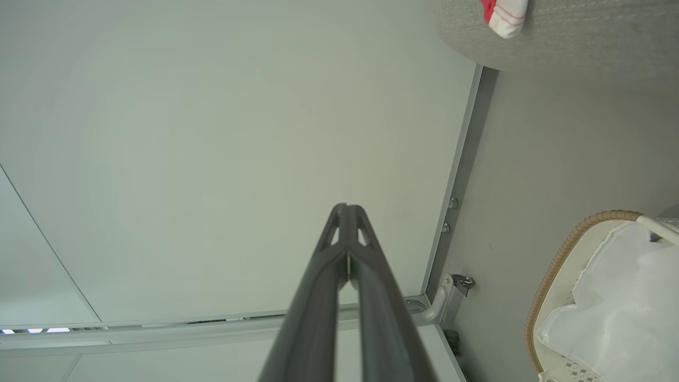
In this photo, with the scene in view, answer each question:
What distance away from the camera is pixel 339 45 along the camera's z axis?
0.581 meters

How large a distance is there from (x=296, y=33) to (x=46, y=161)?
69.8cm

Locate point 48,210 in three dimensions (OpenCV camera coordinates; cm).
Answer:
(-80.8, -0.6, 68.9)

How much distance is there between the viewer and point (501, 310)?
2.221 feet

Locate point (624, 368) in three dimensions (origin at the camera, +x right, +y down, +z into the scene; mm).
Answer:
(416, 228, 355)

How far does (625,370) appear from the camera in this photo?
13.95 inches

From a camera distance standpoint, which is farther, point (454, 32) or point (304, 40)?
point (304, 40)

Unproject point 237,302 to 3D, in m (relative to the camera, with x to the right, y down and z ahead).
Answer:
(-0.369, 0.326, 0.951)

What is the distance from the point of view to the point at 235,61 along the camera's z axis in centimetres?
58.3

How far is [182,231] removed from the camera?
2.537 ft

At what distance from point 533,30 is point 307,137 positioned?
55.2cm

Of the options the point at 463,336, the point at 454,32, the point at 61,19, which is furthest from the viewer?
the point at 463,336

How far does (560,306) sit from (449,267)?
0.519 m

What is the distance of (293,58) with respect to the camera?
1.936 ft

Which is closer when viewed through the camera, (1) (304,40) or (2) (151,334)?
(1) (304,40)

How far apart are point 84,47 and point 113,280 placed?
2.232 feet

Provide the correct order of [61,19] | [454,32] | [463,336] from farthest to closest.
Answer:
[463,336]
[61,19]
[454,32]

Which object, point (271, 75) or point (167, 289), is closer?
point (271, 75)

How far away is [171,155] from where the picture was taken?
0.666m

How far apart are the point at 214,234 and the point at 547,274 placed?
2.626 feet

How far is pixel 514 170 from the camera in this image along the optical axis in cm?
61.7

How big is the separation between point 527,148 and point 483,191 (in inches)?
7.23

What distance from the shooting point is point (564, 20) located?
0.159m
